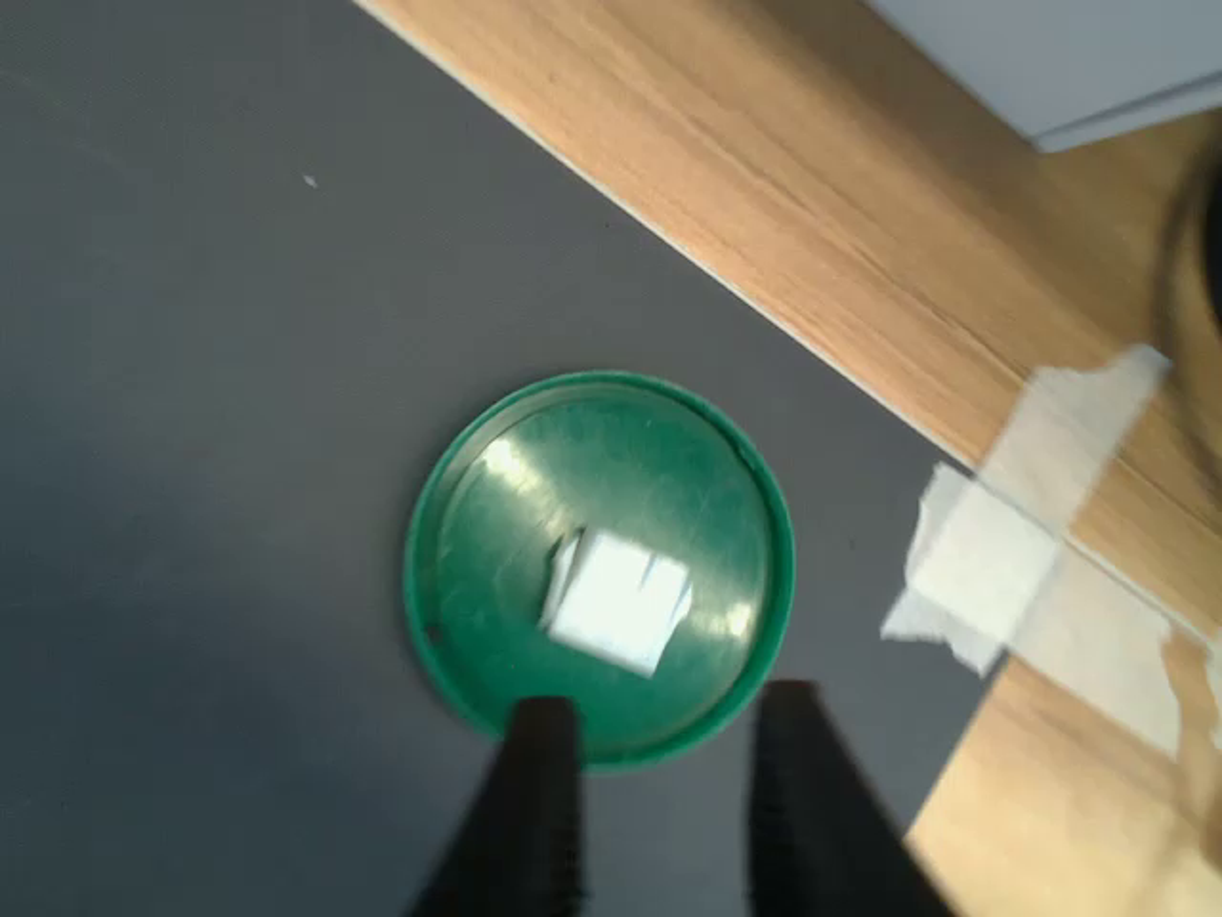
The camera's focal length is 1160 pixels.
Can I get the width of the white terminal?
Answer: About 2.8cm.
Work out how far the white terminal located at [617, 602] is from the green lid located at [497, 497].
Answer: Around 3.4cm, point to point.
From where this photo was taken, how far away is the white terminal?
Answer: The depth is 24.9cm.
